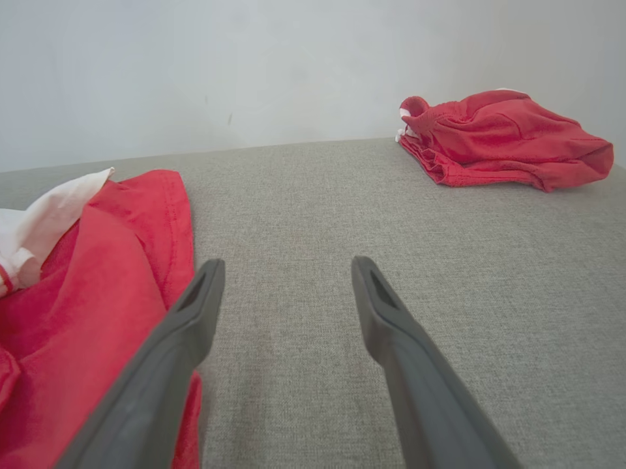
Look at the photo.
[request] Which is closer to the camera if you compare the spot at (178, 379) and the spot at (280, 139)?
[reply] The spot at (178, 379)
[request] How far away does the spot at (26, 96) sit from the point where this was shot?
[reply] 0.513 m
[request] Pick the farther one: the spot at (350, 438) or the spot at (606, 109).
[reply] The spot at (606, 109)
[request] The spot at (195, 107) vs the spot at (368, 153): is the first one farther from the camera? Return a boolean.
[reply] True
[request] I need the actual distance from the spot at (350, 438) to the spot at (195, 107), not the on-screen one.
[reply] 0.551 m
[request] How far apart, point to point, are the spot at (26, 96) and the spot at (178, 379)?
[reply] 0.699 m
